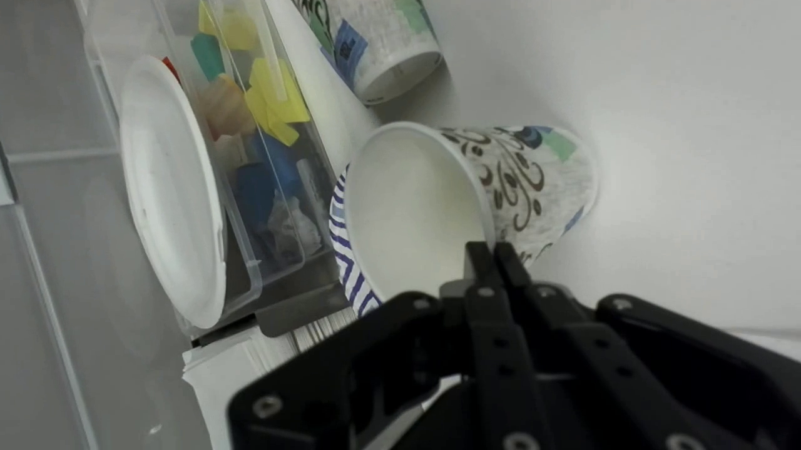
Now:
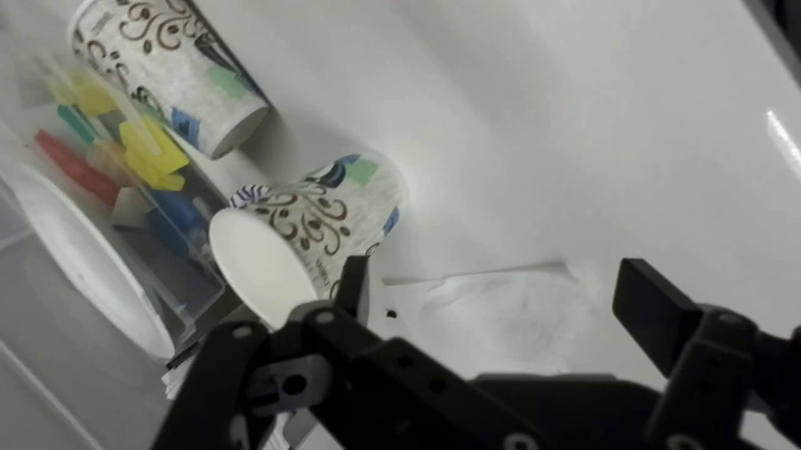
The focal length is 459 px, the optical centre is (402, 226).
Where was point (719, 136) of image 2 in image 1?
out of view
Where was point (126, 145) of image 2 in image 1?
[251, 83]
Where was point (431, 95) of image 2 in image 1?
[704, 59]
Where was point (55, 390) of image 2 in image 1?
[66, 329]
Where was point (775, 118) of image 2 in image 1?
out of view
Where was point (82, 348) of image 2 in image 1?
[110, 294]
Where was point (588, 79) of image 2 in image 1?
out of view
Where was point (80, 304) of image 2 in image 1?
[127, 248]
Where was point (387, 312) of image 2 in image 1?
hidden
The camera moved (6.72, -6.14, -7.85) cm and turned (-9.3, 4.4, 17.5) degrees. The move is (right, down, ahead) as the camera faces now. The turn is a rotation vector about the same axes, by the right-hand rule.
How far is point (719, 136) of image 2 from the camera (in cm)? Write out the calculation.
Match in image 1: out of view, so can't triangulate
Depth by eye ≈ 20.1 cm
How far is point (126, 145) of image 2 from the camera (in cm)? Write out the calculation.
Match in image 1: (251, 83)
Lens distortion: small
Without the rotation = (251, 83) rotated by (9.3, -4.4, -17.5) degrees = (149, 55)
Parallax in y = 55 - 145 = -90 px
Pixels from centre = 55 - 226 = -171 px
Depth = (focal length * move down - pixels from centre * move ahead) / parallax = (459 * (-6.14) - (-171) * (-7.85)) / (-90) = (-2818.26 - 1342.35) / (-90) = -4160.61 / (-90) = 46.2 cm
